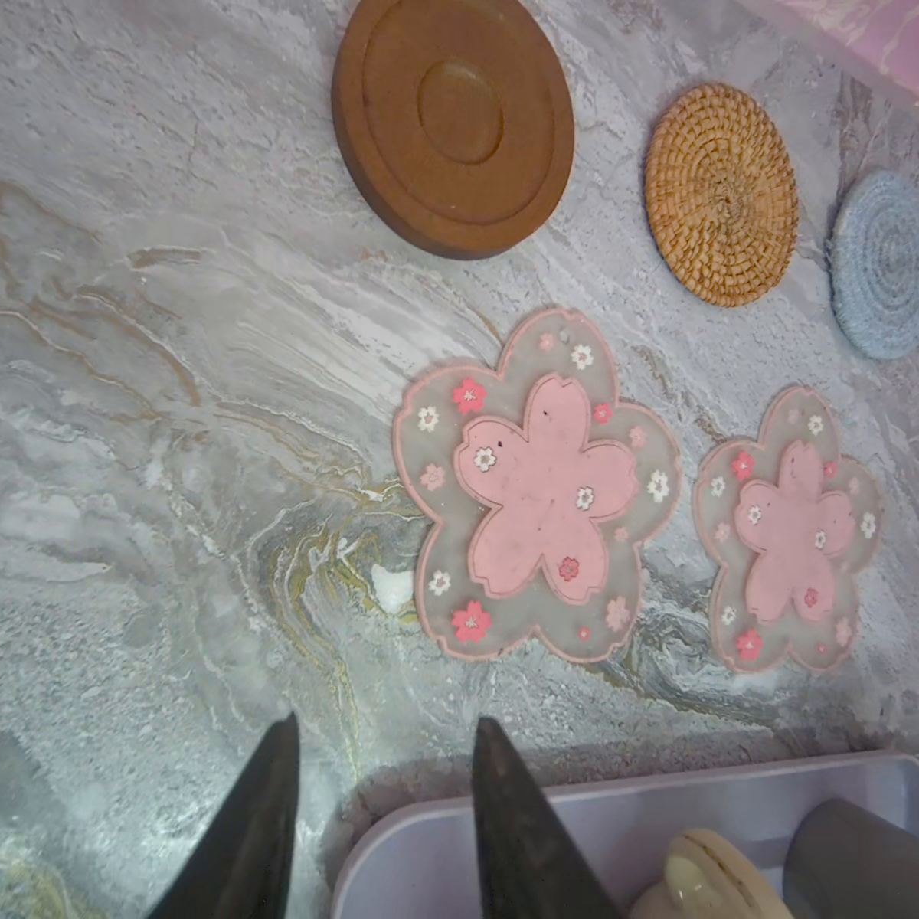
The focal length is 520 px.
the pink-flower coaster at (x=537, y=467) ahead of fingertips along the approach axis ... 14.6 cm
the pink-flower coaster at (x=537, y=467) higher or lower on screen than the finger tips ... higher
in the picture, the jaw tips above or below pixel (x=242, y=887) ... above
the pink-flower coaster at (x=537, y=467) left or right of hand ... right
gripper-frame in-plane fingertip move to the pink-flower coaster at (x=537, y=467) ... right 7.2 cm / down 2.5 cm
